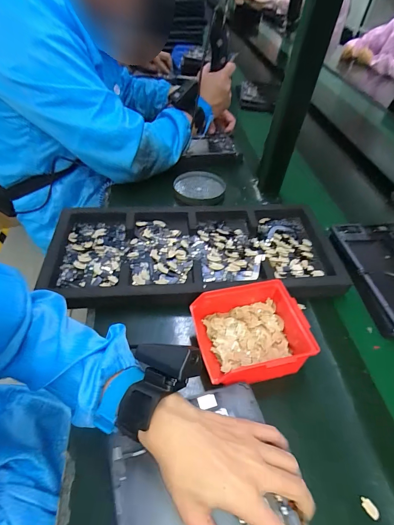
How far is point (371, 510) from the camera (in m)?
0.301
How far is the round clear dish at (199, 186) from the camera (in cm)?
65.5
